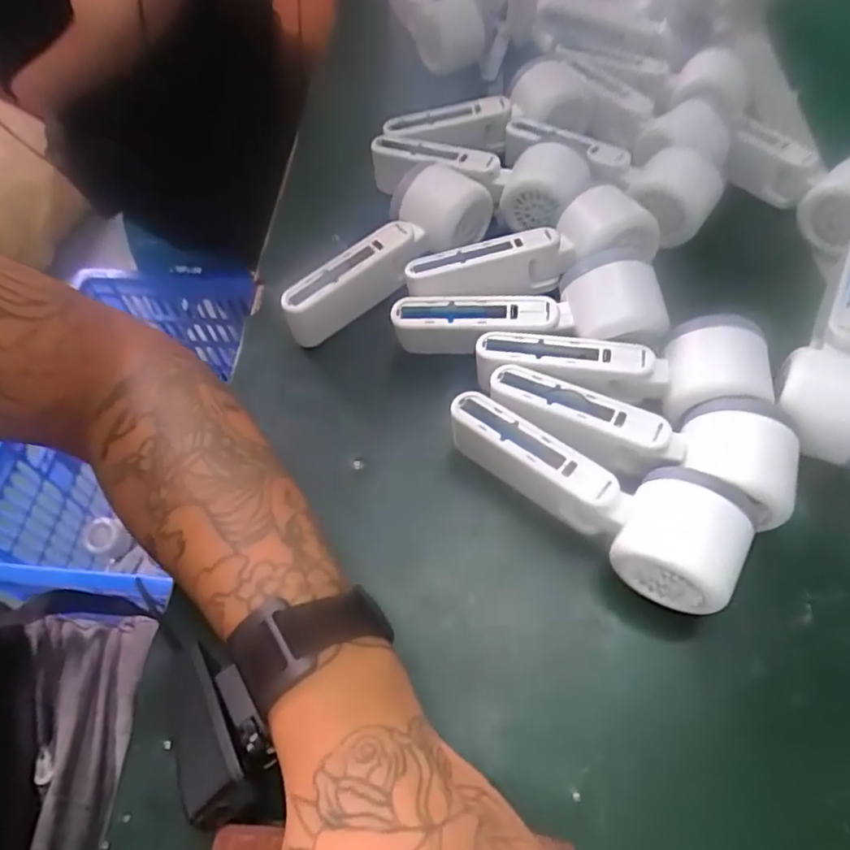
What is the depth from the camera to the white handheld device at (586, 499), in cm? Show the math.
Edge pixels: (453, 438), (745, 561)
Physical size parallel to the image plane: about 16.9 cm
Size in pixels = sqrt((745 - 453)^2 + (561 - 438)^2) = 317 px
Focal length: about 610 px
Depth = focal length * physical size / size in pixels = 610 * 16.9 / 317 = 32.5 cm
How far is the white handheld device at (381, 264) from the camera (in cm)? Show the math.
Edge pixels: (284, 317), (484, 185)
Physical size parallel to the image plane: about 16.2 cm
Size in pixels = sqrt((484 - 284)^2 + (317 - 185)^2) = 240 px
Depth = focal length * physical size / size in pixels = 610 * 16.2 / 240 = 41.2 cm
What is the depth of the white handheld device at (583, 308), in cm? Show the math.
Edge pixels: (392, 310), (664, 302)
Physical size parallel to the image plane: about 16.7 cm
Size in pixels = sqrt((664 - 392)^2 + (310 - 302)^2) = 272 px
Depth = focal length * physical size / size in pixels = 610 * 16.7 / 272 = 37.5 cm
